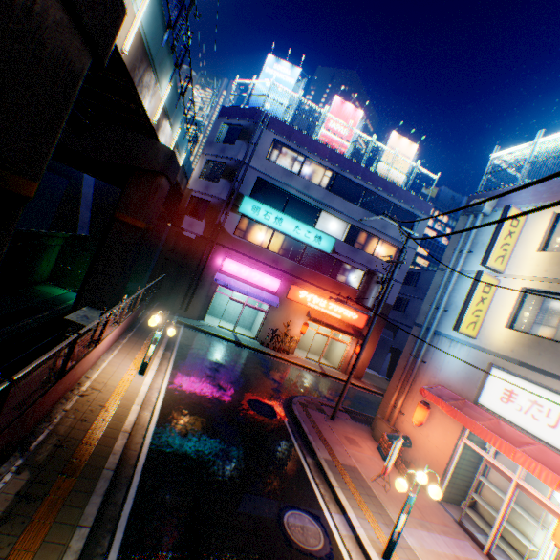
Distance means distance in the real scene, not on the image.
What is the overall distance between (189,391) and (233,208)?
45.1ft

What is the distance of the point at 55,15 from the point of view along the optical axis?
464 cm

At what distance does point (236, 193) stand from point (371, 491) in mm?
18268

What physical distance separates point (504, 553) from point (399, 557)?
16.0 ft

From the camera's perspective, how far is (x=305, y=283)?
23.8m

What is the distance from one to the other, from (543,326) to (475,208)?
579 cm

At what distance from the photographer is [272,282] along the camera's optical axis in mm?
23219

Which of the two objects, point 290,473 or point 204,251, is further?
point 204,251

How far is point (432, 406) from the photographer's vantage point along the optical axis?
42.2 feet

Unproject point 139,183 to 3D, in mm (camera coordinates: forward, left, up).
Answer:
(16119, 7576, 5173)

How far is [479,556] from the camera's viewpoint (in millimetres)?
9244

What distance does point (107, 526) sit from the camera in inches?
223

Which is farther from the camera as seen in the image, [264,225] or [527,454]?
[264,225]

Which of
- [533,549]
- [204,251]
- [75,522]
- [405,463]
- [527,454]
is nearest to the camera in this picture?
[75,522]

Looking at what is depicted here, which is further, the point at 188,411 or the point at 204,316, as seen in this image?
the point at 204,316

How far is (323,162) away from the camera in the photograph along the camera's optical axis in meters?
23.0

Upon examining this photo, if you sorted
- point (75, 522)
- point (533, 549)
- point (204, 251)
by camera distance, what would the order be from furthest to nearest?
point (204, 251) → point (533, 549) → point (75, 522)

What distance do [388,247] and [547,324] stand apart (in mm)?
15295

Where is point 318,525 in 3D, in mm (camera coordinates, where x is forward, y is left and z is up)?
(7997, -977, -6270)

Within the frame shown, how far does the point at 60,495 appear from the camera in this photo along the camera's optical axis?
561 centimetres

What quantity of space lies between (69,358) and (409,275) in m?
34.0

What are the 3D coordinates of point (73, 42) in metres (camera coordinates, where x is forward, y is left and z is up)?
(5.26, 3.68, 4.22)

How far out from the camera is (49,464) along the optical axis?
6.10 m
